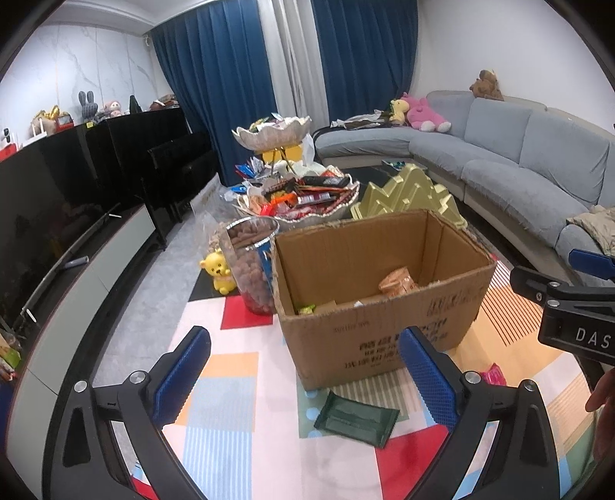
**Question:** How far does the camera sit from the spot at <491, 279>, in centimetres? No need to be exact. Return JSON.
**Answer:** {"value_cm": 20}

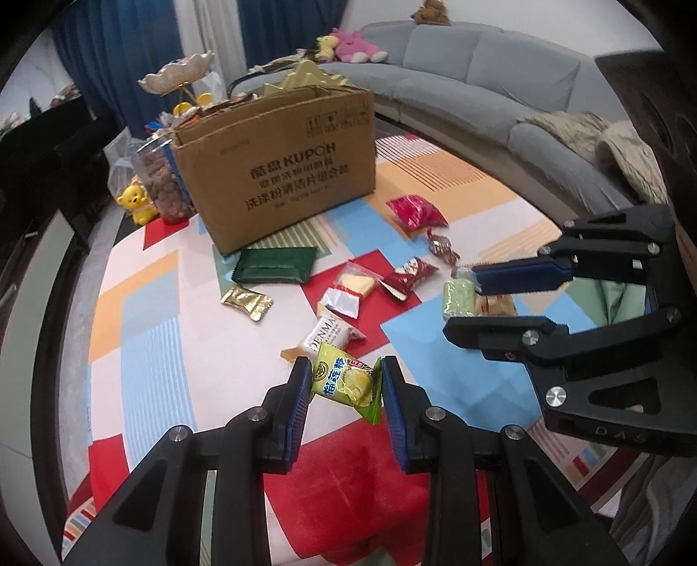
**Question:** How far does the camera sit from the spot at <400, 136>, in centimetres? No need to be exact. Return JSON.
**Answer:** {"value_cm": 50}

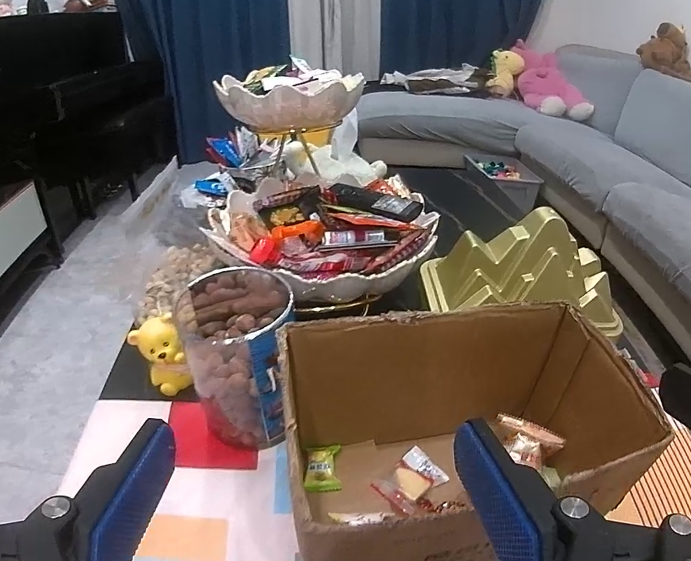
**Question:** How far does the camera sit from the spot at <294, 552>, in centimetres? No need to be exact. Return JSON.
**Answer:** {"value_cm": 27}

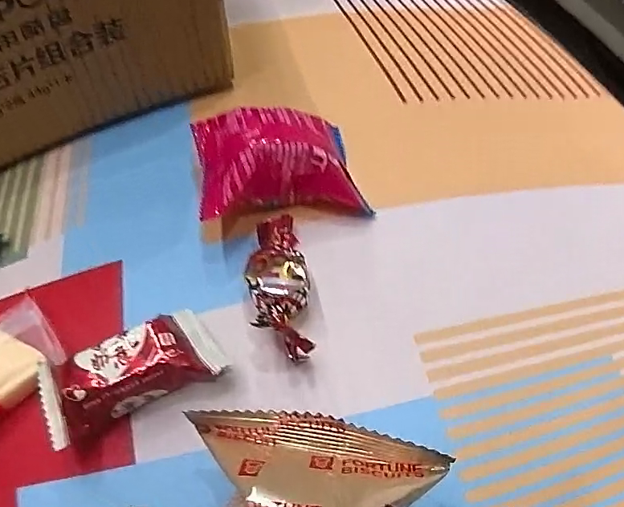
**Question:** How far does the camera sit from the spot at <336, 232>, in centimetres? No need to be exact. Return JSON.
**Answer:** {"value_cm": 20}

